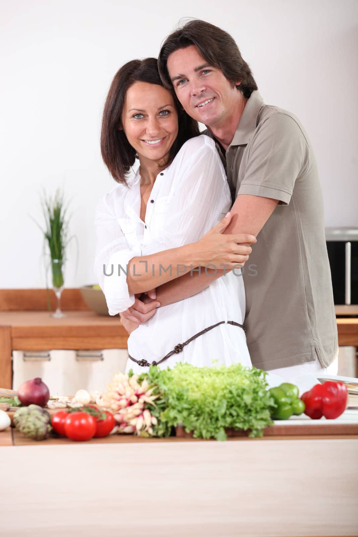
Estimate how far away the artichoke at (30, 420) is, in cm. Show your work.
Edges: (13, 422), (50, 422)
Real size ~ 7.8 cm
Size in the image = 50 - 13 = 37 px
Focal length ~ 1140 px
Depth = focal length * real size / size in the image = 1140 * 7.8 / 37 = 240.3 cm
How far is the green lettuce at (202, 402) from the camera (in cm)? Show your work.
Edges: (156, 404), (274, 405)
Real size ~ 24.3 cm
Size in the image = sqrt((274 - 156)**2 + (405 - 404)**2) = 118 px
Depth = focal length * real size / size in the image = 1140 * 24.3 / 118 = 234.8 cm
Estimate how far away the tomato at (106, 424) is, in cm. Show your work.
Edges: (105, 411), (105, 437)
Real size ~ 5.4 cm
Size in the image = 437 - 411 = 26 px
Depth = focal length * real size / size in the image = 1140 * 5.4 / 26 = 236.8 cm
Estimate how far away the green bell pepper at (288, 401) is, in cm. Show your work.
Edges: (286, 382), (286, 419)
Real size ~ 7.8 cm
Size in the image = 419 - 382 = 37 px
Depth = focal length * real size / size in the image = 1140 * 7.8 / 37 = 240.3 cm
